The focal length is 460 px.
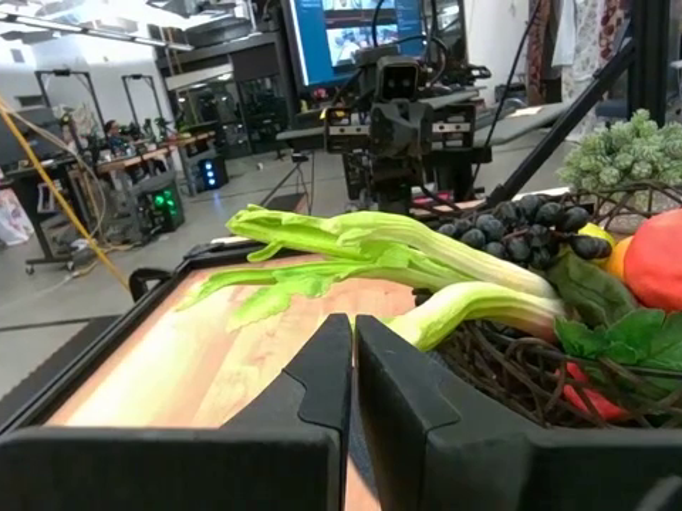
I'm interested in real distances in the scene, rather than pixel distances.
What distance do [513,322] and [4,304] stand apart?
4.318 meters

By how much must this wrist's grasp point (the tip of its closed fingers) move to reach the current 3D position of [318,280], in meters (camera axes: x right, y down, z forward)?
(-0.014, -0.007, 0.137)

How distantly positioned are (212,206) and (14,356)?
308.7 cm

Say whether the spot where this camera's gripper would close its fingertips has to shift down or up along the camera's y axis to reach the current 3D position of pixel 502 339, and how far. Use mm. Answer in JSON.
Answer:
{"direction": "down", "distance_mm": 23}

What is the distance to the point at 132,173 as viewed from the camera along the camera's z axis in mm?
5210

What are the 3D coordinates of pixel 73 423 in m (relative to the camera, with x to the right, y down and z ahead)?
(-0.253, 0.159, 0.412)

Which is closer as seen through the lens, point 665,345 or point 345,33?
point 665,345

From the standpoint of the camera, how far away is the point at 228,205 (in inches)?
210.24

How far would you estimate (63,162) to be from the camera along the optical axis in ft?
14.077

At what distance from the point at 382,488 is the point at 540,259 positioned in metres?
0.325

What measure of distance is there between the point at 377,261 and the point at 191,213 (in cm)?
537.3

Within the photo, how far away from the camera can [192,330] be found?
22.34 inches

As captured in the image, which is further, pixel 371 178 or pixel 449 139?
pixel 371 178

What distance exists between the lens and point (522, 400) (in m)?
0.253

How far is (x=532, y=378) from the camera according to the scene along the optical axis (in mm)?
242

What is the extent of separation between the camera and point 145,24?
228.31 inches

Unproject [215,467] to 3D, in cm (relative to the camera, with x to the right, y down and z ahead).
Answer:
(-1.0, 1.7, 3.5)

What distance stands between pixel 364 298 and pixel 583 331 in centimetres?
36.5

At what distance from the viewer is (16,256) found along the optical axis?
4.951 meters

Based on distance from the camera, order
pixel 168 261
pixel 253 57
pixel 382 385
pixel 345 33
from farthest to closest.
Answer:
pixel 253 57, pixel 168 261, pixel 345 33, pixel 382 385

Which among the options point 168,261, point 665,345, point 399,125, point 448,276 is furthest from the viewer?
point 168,261

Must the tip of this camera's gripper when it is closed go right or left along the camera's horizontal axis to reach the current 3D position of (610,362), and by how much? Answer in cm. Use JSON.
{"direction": "right", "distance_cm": 11.4}

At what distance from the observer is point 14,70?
5015 millimetres

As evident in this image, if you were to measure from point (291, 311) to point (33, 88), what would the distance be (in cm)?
616.6

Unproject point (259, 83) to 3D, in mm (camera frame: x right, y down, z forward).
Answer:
(-1096, -2303, 6081)

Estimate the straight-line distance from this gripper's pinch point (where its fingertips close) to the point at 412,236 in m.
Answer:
0.156

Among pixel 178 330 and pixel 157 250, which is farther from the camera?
pixel 157 250
